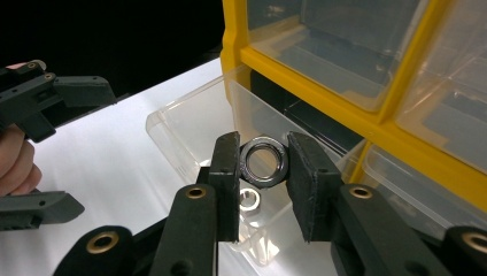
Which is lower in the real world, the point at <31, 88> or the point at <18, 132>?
the point at <18, 132>
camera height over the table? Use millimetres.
220 millimeters
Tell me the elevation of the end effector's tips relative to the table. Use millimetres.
133 millimeters
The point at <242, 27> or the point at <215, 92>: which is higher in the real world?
the point at <242, 27>
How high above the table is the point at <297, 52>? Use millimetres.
136 millimeters
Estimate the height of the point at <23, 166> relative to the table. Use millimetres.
75 millimeters
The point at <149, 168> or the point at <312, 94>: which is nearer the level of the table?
the point at <149, 168>
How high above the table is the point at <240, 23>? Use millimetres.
140 millimeters
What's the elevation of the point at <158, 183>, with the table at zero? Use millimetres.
0 millimeters
